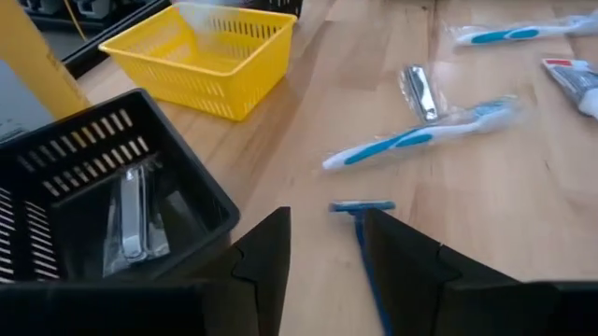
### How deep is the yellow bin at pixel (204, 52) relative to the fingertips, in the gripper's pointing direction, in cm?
Still 28.4 centimetres.

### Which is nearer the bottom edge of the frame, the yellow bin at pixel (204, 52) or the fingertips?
The fingertips are nearer the bottom of the frame than the yellow bin at pixel (204, 52).

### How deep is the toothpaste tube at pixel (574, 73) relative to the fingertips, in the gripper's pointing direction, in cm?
Still 18.1 centimetres.

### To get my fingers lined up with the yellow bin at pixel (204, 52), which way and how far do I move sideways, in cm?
Roughly 12.6 centimetres to the left for the yellow bin at pixel (204, 52).

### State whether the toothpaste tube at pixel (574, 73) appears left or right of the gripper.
Easy: right.

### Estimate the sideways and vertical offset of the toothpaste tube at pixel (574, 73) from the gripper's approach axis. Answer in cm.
In the tool frame, pointing the fingers straight at the toothpaste tube at pixel (574, 73) calls for a shift of 22.9 centimetres to the right and 4.6 centimetres up.

